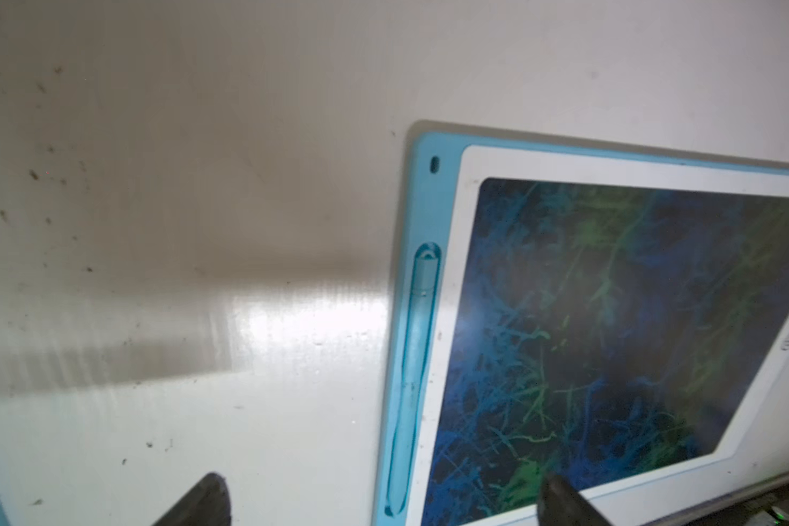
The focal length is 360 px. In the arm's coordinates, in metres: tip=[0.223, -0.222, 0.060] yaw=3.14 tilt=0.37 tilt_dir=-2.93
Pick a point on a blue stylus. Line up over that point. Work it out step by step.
Blue stylus: pixel (413, 369)
Spot straight below the gripper: (339, 382)
Offset right in the picture ≈ 0.028 m
Offset up in the picture ≈ 0.003 m
Picture right, in the arm's axes = (cos(yaw), sin(yaw)) = (cos(3.14), sin(3.14)) = (-1.000, 0.002)
Picture up, in the arm's axes = (-sin(yaw), cos(yaw)) = (-0.002, -1.000)
Move = offset right × picture right + offset up × picture up = 0.028 × (-1.000, 0.002) + 0.003 × (-0.002, -1.000) = (-0.028, -0.003) m
New position = tip + move = (0.223, -0.222) + (-0.028, -0.003) = (0.195, -0.225) m
Length of the move = √((-0.028)² + (-0.003)²) = 0.028 m
Lined up already (within 0.02 m)? 0.028 ≥ 0.02, so no
